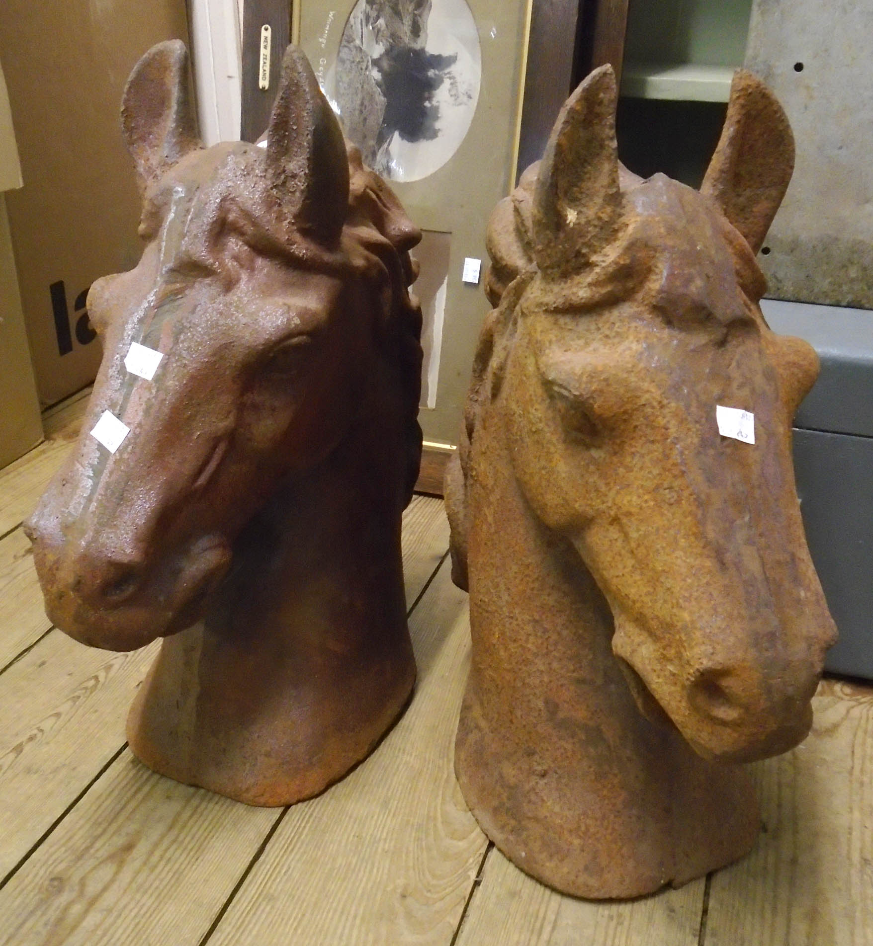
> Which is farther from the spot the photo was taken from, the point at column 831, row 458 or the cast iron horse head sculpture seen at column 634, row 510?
The point at column 831, row 458.
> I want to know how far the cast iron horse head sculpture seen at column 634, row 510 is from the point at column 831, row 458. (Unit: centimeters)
41.9 centimeters.
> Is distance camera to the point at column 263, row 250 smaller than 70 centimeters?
No.
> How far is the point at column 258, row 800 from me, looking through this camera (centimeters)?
102.8 centimeters.
